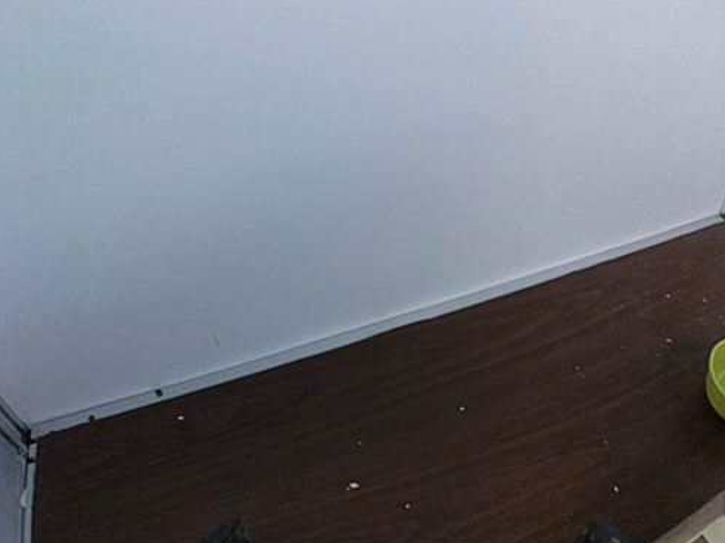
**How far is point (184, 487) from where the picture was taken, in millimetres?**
451 millimetres

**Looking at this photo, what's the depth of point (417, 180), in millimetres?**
519 millimetres

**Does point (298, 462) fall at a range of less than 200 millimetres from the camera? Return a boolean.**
False

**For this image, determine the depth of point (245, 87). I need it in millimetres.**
407 millimetres

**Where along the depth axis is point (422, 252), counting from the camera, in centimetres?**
57.8 centimetres

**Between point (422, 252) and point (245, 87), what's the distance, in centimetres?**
28.0 centimetres

